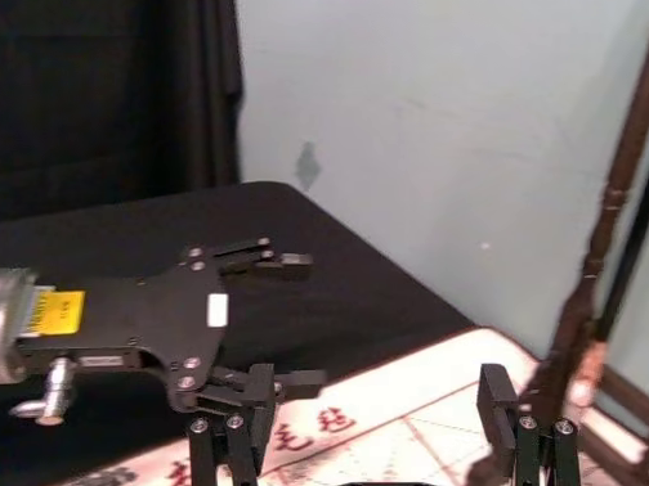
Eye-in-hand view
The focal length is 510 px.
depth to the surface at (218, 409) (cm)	25.5
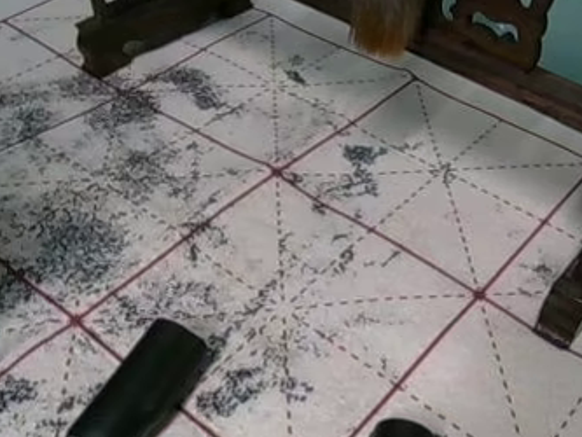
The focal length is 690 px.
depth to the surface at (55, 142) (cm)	31.4
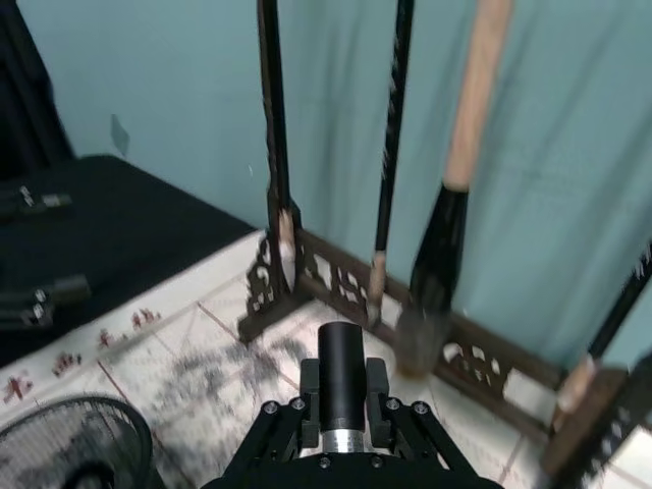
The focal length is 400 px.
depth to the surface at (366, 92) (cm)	33.9
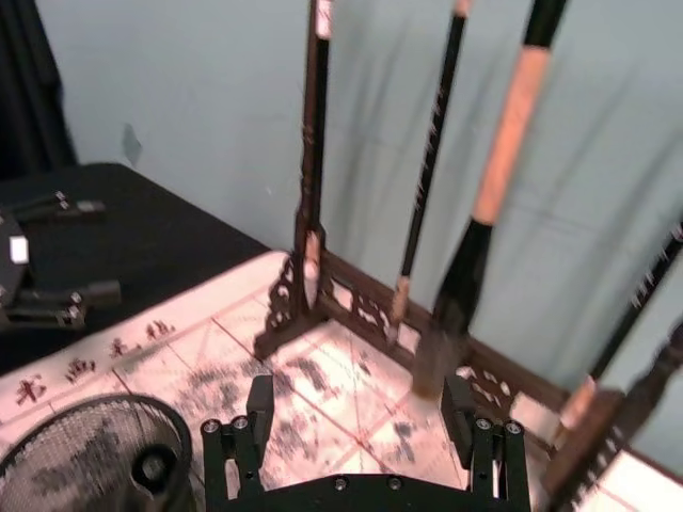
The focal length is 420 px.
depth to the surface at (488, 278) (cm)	37.3
